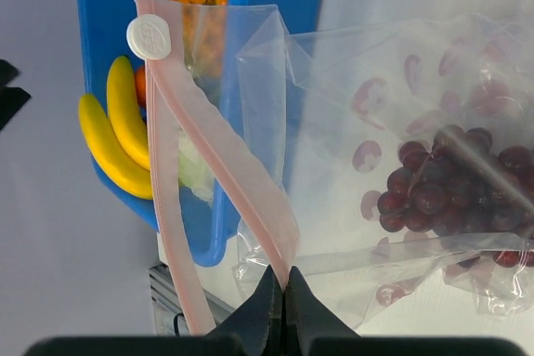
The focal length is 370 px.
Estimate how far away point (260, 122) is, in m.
0.344
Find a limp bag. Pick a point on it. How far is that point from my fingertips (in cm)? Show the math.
Where the fingertips would meet: pixel (283, 273), depth ≈ 14.9 cm
Limp bag: pixel (436, 129), depth ≈ 30.7 cm
Forward = object depth − fingertip depth = 30.7 − 14.9 = 15.8 cm
Right of the fingertips ≈ 12.7 cm
Down from the fingertips ≈ -10.1 cm
Distance = √(forward² + right² + down²) = √(15.8² + 12.7² + (-10.1)²) = 22.6 cm
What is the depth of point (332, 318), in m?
0.092
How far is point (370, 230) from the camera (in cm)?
38.2
